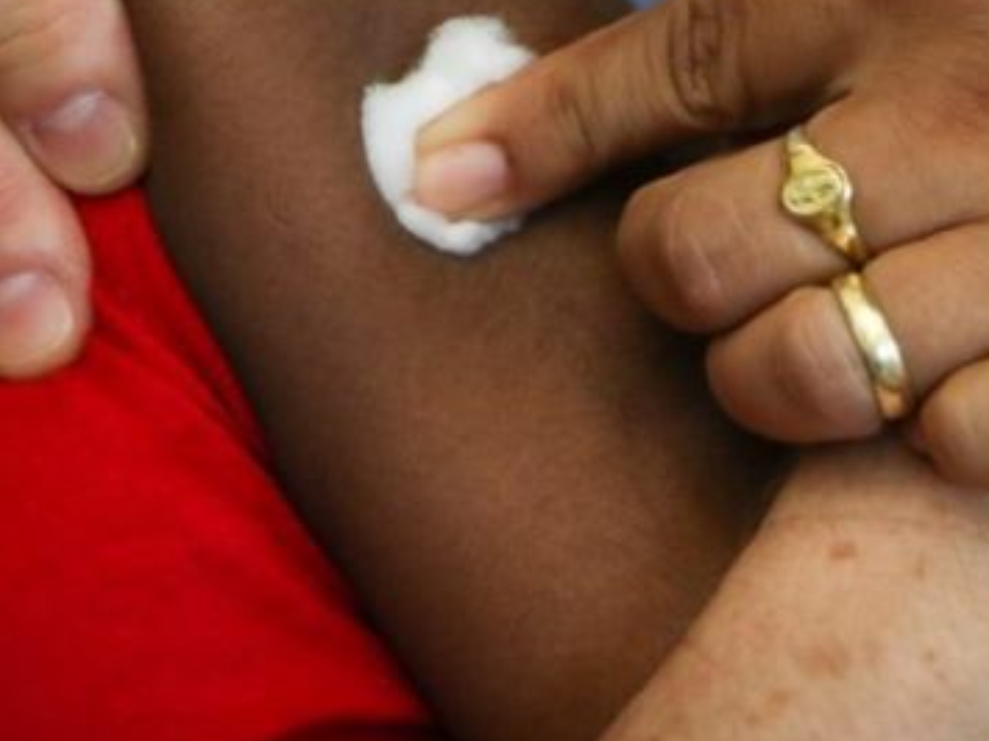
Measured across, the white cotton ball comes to 24mm.
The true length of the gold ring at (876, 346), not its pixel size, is 17mm.
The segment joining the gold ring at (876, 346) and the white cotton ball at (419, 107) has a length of 78mm.
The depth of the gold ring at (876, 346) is 367mm.
